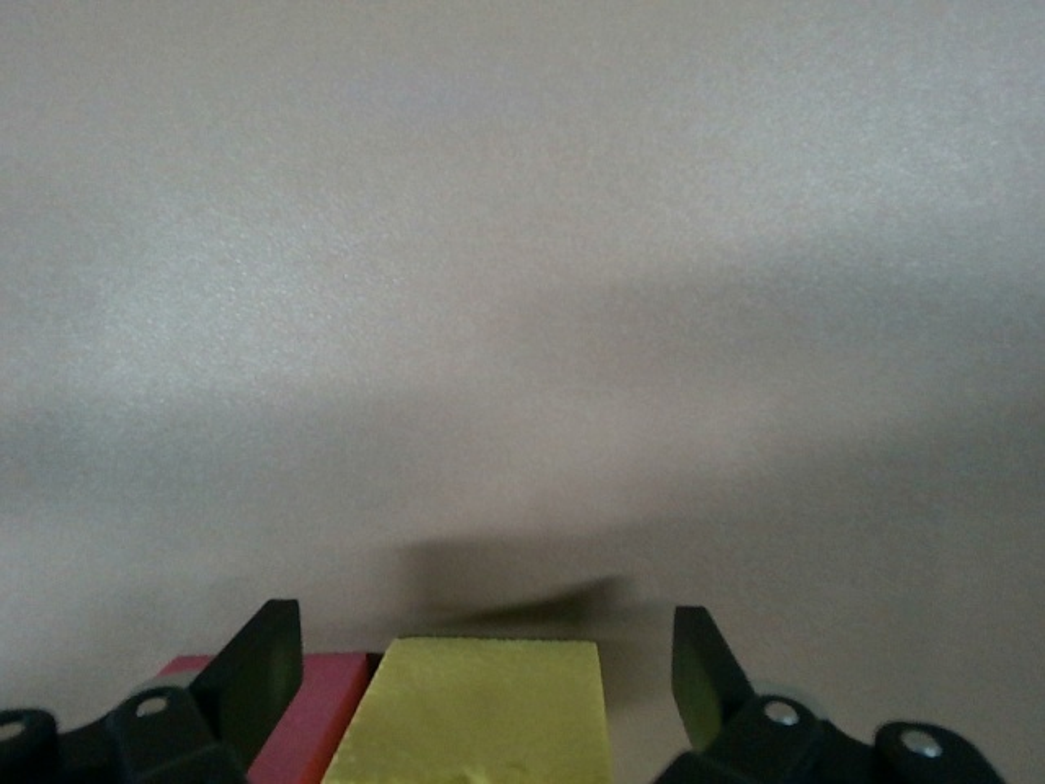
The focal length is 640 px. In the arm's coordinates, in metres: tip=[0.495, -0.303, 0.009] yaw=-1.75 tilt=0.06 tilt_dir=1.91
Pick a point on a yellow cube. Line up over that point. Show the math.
Yellow cube: at (475, 711)
Where the gripper would land: (494, 610)
Gap right in the picture ≈ -0.001 m
Gap up in the picture ≈ -0.010 m
Picture right, in the arm's axes = (cos(yaw), sin(yaw)) = (cos(-1.75), sin(-1.75)) = (-0.178, -0.984)
Picture up, in the arm's axes = (-sin(yaw), cos(yaw)) = (0.984, -0.178)
Move = gap right · picture right + gap up · picture up = -0.001 · (-0.178, -0.984) + (-0.010) · (0.984, -0.178) = (-0.010, 0.003) m
Goal = tip + move = (0.495, -0.303) + (-0.010, 0.003) = (0.485, -0.300) m
Distance to move = √((-0.010)² + 0.003²) = 0.010 m
Lined up before moving (within 0.02 m)? 0.010 < 0.02, so yes
